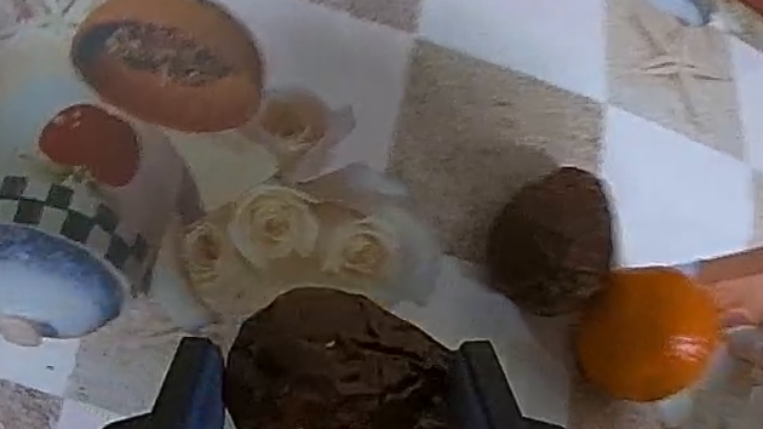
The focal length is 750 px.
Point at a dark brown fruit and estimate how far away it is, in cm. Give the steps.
Location: (552, 241)
Endpoints: (550, 173), (550, 314)
Size in the image = 314 − 173 = 141 px
True size ≈ 3.7 cm
Depth = focal length × true size ÷ size in the image = 750 × 3.7 ÷ 141 = 19.7 cm
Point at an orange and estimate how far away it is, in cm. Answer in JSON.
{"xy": [647, 335], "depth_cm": 17.6}
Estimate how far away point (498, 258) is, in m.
0.188
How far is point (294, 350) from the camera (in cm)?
11.5
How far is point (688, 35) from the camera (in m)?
0.260
